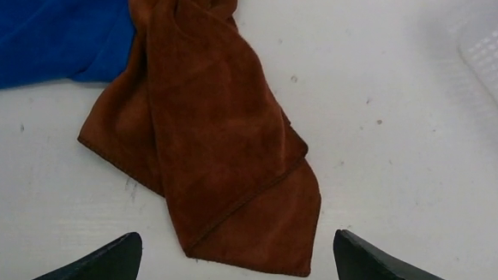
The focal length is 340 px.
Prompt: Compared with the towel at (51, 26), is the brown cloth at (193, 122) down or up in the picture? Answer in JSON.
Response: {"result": "down"}

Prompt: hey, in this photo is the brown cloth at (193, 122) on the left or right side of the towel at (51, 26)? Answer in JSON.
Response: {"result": "right"}

